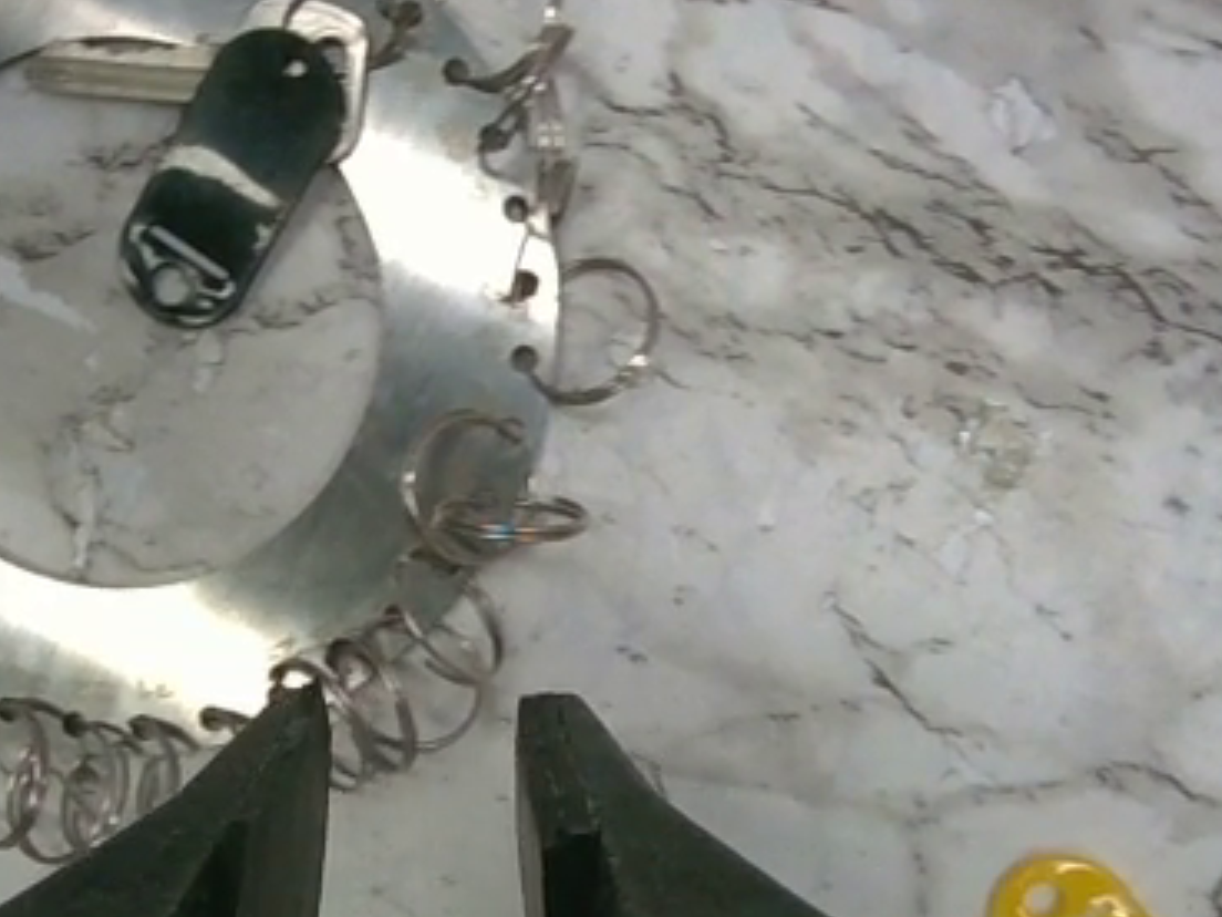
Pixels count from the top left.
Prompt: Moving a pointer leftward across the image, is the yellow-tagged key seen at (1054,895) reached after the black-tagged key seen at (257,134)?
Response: no

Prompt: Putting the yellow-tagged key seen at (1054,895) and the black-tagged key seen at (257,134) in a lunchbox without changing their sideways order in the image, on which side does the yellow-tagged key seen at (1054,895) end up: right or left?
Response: right

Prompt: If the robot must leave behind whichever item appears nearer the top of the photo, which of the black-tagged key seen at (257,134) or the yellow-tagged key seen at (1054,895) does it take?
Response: the yellow-tagged key

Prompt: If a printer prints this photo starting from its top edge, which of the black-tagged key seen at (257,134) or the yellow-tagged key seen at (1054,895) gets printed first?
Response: the black-tagged key

